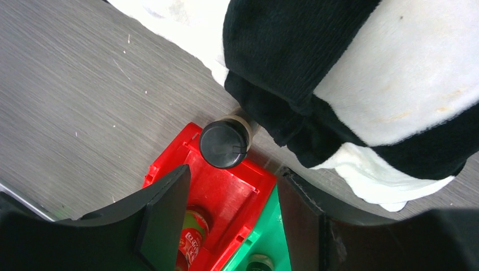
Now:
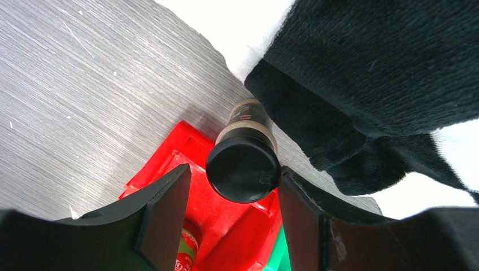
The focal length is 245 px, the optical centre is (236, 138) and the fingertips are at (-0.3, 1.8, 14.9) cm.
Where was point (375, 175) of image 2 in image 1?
[319, 147]
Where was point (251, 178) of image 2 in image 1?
[227, 149]
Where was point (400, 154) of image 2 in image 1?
[332, 129]
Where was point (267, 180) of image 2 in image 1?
[238, 150]
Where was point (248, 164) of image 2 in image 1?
[224, 139]
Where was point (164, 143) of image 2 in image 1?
[176, 137]
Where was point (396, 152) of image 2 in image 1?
[329, 127]
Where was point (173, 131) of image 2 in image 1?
[183, 130]
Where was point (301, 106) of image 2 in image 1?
[258, 99]
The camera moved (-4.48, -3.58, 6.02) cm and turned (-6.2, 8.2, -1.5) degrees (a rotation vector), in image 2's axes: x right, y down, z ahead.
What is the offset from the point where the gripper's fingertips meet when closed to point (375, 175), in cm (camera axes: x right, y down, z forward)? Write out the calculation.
In image 1: (319, 147)
Lens distortion: small
With the camera's turn undone = (319, 147) rotated by (6.2, -8.2, 1.5) degrees = (282, 122)
Disparity in x = 282 - 375 = -93 px
Pixels from centre = 282 - 236 = 46 px
Depth = (focal length · move right - pixels from centre · move ahead) / disparity = (245 · (-4.48) - 46 · 6.02) / (-93) = (-1097.6 - 276.92) / (-93) = -1374.52 / (-93) = 14.8 cm
Right of the camera = (x - centre x) · depth / focal length = (375 - 236) · 14.8 / 245 = 8.4 cm
Down from the camera = (y - centre y) · depth / focal length = (175 - 138) · 14.8 / 245 = 2.2 cm
Offset = (right, down, depth) - fingertips = (8.4, 2.2, 14.8) - (-0.3, 1.8, 14.9) = (8.7, 0.4, -0.1) cm
Between the fingers? no
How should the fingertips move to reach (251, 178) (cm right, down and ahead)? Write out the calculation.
In image 1: (227, 149)
Lens distortion: small
With the camera's turn undone = (227, 149) rotated by (6.2, -8.2, 1.5) degrees = (191, 122)
Disparity in x = 191 - 251 = -60 px
Pixels from centre = 191 - 236 = -45 px
Depth = (focal length · move right - pixels from centre · move ahead) / disparity = (245 · (-4.48) - (-45) · 6.02) / (-60) = (-1097.6 - (-270.9)) / (-60) = -826.7 / (-60) = 13.8 cm
Right of the camera = (x - centre x) · depth / focal length = (251 - 236) · 13.8 / 245 = 0.8 cm
Down from the camera = (y - centre y) · depth / focal length = (178 - 138) · 13.8 / 245 = 2.3 cm
Offset = (right, down, depth) - fingertips = (0.8, 2.3, 13.8) - (-0.3, 1.8, 14.9) = (1.1, 0.5, -1.1) cm
Between the fingers? yes
